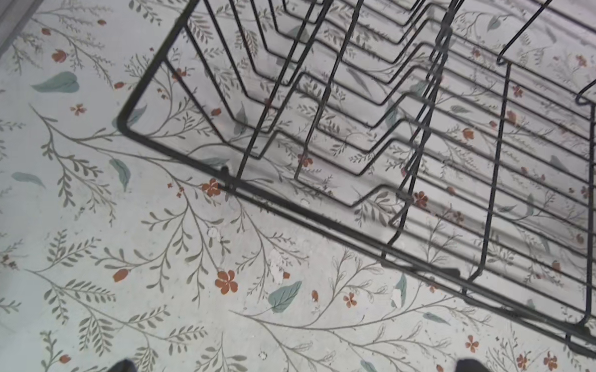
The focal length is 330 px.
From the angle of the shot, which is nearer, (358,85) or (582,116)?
(358,85)

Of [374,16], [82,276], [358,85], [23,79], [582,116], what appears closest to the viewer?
[82,276]

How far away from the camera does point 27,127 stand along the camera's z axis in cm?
26.8

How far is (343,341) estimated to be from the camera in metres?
0.278

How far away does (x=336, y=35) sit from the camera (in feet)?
1.191

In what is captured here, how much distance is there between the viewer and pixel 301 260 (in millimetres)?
288

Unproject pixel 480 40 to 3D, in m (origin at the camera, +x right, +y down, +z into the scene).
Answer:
(0.227, -0.171, 0.412)

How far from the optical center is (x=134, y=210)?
0.879 feet

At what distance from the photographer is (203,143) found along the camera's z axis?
29.5cm

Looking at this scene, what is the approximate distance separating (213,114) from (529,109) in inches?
14.60

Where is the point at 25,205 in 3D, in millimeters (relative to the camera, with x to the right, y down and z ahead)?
(-201, 14, 253)

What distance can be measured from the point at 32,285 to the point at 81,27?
0.205 meters

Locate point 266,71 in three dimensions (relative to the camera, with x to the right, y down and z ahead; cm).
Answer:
(-3.1, -10.5, 32.9)

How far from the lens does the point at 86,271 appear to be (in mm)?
250

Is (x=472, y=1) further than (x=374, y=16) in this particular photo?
Yes

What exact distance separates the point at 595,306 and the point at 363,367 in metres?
0.271

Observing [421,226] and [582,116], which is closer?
[421,226]

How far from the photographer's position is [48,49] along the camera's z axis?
288 millimetres

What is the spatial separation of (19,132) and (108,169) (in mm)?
70

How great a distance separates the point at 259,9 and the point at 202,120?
134mm

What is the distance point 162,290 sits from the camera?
0.257 metres

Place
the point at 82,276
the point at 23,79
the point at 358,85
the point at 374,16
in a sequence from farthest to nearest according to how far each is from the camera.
the point at 374,16 → the point at 358,85 → the point at 23,79 → the point at 82,276

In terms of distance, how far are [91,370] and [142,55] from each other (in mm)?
240
